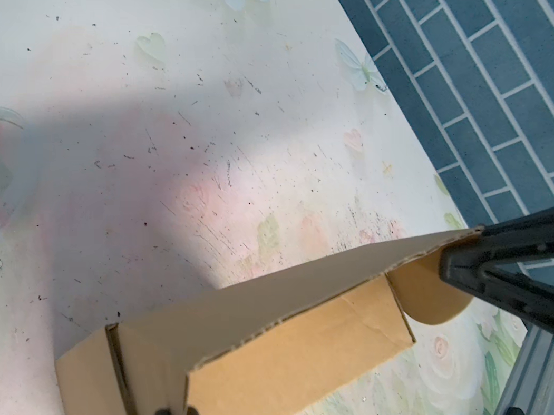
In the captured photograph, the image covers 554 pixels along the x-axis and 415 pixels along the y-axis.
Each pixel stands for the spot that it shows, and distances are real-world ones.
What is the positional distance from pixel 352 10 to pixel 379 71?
109 millimetres

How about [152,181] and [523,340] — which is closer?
[152,181]

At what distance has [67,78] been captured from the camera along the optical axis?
0.270m

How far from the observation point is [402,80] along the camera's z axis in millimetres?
688

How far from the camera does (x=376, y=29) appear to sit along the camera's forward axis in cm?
67.7

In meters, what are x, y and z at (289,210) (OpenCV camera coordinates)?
(0.007, 0.004, 0.403)

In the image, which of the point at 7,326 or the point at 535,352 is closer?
the point at 7,326

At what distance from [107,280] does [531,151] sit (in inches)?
24.88

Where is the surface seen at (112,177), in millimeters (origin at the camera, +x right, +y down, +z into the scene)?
(-139, -23, 273)

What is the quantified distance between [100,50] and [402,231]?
1.410ft

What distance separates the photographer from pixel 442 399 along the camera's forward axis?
483 mm

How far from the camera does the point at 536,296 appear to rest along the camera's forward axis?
16.7cm

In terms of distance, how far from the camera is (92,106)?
10.95 inches

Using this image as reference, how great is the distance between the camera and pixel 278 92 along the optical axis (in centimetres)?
45.3

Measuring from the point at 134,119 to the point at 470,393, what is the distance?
512mm

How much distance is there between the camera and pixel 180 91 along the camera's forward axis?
349 millimetres

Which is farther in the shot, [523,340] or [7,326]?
[523,340]
